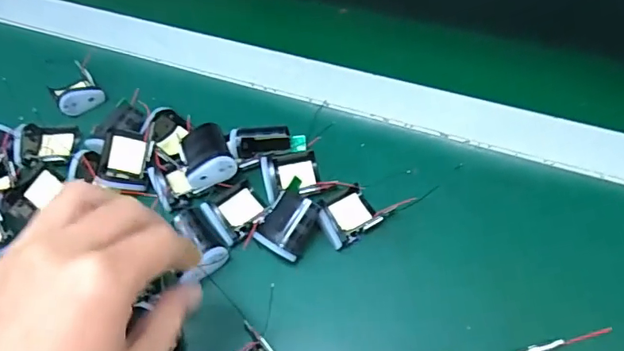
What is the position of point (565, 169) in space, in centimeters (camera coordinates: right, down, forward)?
(18.8, -0.4, 35.5)

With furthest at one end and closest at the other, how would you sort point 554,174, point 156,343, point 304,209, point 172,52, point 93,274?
point 172,52, point 554,174, point 304,209, point 156,343, point 93,274

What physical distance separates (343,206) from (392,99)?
0.323 ft

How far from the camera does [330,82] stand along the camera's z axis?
0.420 meters

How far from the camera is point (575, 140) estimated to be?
1.215ft

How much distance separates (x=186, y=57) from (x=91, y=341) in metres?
0.335

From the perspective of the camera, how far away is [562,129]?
0.378m

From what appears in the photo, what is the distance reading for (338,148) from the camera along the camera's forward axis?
0.377 meters

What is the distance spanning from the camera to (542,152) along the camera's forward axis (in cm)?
36.5

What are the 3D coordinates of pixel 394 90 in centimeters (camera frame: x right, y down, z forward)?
(7.0, -7.3, 41.0)

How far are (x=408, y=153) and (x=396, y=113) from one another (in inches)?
1.63

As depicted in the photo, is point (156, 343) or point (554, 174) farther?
point (554, 174)

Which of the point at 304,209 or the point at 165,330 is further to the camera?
the point at 304,209

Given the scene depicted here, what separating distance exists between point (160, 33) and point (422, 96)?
26.1 cm

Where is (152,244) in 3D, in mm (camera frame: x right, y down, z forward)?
(-61, 26, 184)

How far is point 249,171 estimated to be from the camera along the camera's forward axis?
1.201ft

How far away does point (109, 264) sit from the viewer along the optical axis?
16.6 cm

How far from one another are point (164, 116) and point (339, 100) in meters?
0.145

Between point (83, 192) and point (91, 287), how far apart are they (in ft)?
0.216

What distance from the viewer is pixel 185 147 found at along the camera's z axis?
0.360 meters

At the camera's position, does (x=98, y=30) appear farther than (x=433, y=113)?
Yes

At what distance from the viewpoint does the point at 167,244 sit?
19.2cm

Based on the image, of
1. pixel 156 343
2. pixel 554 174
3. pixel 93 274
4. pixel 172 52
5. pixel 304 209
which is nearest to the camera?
pixel 93 274
